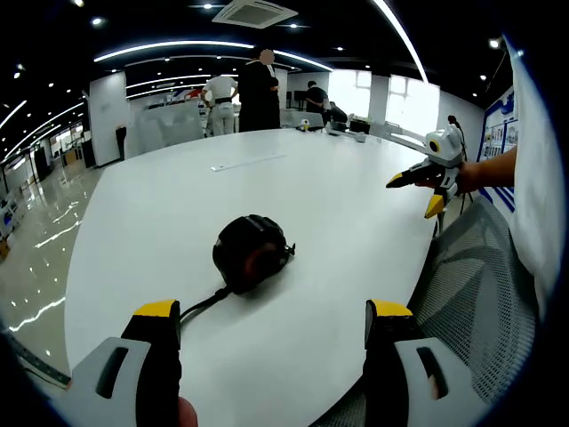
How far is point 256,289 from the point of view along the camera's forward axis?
8.80 inches

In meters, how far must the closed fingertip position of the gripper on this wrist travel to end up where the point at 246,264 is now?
0.081

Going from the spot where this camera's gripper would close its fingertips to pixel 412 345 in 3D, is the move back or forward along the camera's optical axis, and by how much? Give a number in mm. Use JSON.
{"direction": "back", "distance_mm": 63}

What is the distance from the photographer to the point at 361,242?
30.6 cm

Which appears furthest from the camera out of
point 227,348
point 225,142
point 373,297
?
point 225,142

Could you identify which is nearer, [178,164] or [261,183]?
[261,183]

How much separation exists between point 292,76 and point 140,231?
7890 millimetres

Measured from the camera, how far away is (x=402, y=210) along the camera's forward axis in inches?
16.18

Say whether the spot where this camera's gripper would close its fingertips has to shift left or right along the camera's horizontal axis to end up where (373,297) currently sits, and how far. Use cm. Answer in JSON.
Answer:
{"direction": "right", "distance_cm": 12.1}

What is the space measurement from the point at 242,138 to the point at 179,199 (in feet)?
2.375

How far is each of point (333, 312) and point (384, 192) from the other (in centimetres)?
42.4

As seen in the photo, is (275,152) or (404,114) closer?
(275,152)

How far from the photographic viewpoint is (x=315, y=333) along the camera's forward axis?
0.177 m

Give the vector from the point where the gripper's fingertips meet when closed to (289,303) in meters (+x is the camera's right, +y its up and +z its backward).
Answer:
(0.007, -0.045, -0.093)

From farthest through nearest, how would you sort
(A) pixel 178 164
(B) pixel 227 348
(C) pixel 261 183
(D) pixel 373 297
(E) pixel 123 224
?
(A) pixel 178 164
(C) pixel 261 183
(E) pixel 123 224
(D) pixel 373 297
(B) pixel 227 348

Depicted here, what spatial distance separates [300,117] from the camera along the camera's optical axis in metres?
1.421

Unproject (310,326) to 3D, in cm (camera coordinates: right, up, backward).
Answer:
(3.3, -12.2, -18.3)

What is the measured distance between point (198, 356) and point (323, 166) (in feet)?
2.061

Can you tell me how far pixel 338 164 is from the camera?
669 millimetres

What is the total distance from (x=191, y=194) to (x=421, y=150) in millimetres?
2944

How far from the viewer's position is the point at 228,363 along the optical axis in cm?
14.1

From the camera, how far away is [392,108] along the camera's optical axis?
161.75 inches

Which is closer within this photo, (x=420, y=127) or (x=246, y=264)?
(x=246, y=264)

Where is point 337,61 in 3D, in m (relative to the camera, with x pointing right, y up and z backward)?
(1.769, 4.835, -4.203)

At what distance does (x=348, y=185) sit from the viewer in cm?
50.8

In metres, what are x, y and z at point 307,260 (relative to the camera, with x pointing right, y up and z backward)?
(0.039, -0.063, -0.270)

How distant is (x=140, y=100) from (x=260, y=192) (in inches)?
257.17
